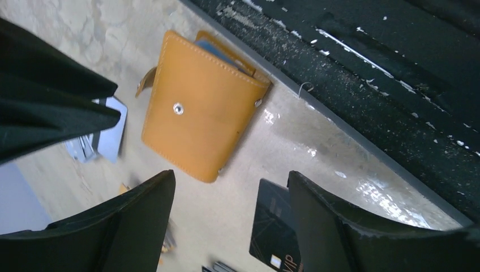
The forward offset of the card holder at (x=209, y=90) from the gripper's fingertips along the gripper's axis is 0.06 m.
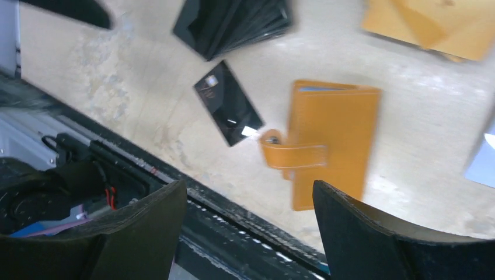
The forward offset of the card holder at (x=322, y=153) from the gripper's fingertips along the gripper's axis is 0.06 m.
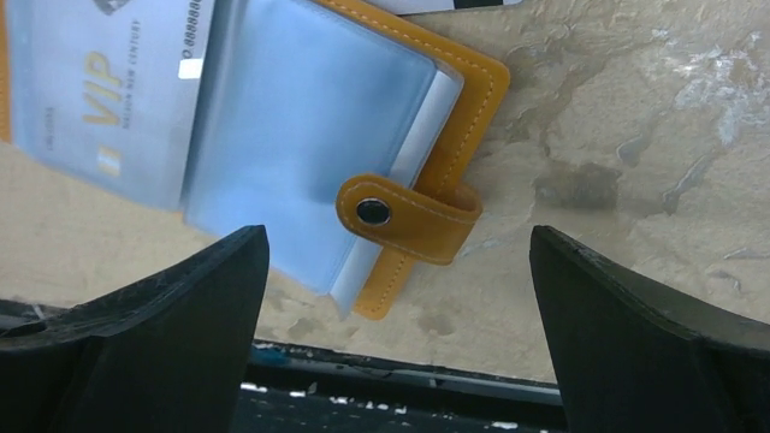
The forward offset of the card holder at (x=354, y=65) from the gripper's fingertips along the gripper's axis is 0.03 m.
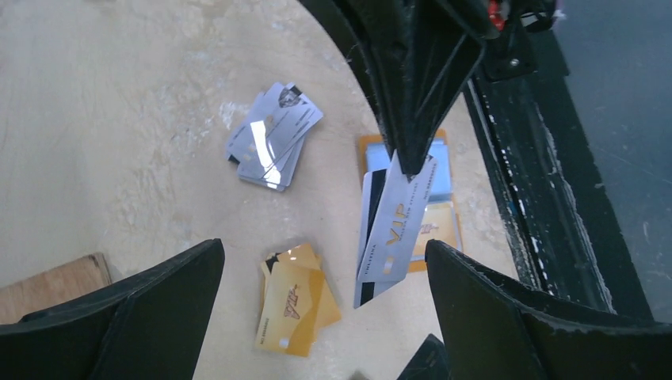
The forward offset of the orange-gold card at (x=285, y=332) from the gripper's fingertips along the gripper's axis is 0.04 m.
